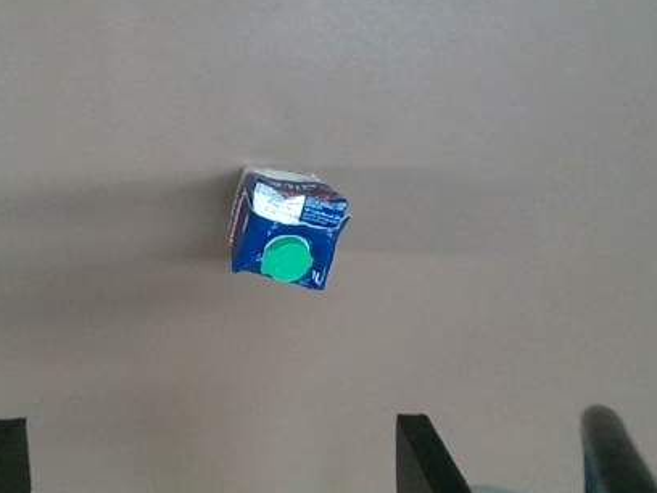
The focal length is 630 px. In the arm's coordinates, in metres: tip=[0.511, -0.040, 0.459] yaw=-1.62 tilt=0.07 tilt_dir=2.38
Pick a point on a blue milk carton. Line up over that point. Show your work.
Blue milk carton: at (290, 216)
Going straight down, the gripper lands at: (250, 224)
Error right in the picture ≈ 0.027 m
Error up in the picture ≈ 0.006 m
Picture right, in the arm's axes = (cos(yaw), sin(yaw)) = (cos(-1.62), sin(-1.62)) = (-0.049, -0.999)
Picture up, in the arm's axes = (-sin(yaw), cos(yaw)) = (0.999, -0.049)
Move = error right × picture right + error up × picture up = 0.027 × (-0.049, -0.999) + 0.006 × (0.999, -0.049) = (0.005, -0.027) m
Goal = tip + move = (0.511, -0.040) + (0.005, -0.027) = (0.516, -0.067) m
Length of the move = √(0.005² + (-0.027)²) = 0.027 m
Lined up before the move (within 0.02 m)? 0.027 ≥ 0.02, so no
